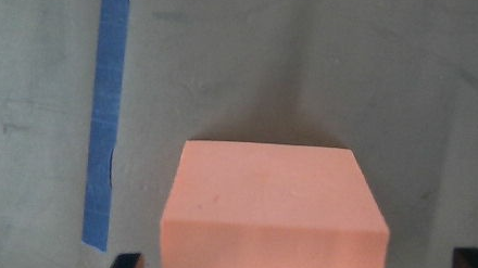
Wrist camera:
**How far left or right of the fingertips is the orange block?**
Left by 0.3 in.

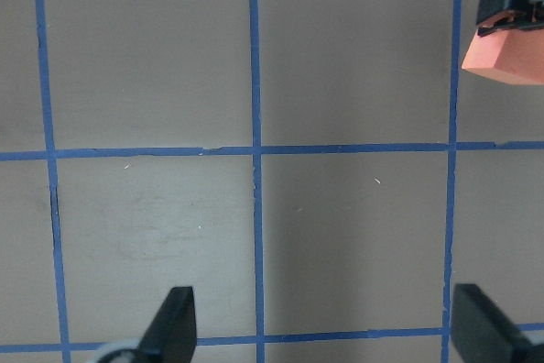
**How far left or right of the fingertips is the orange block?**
Right by 6.9 in.

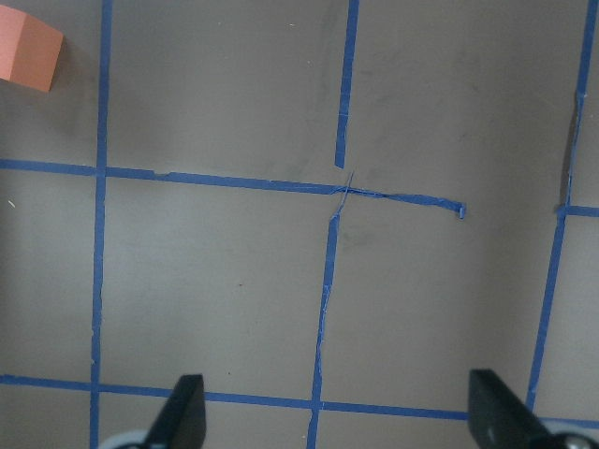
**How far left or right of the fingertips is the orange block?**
Left by 10.2 in.

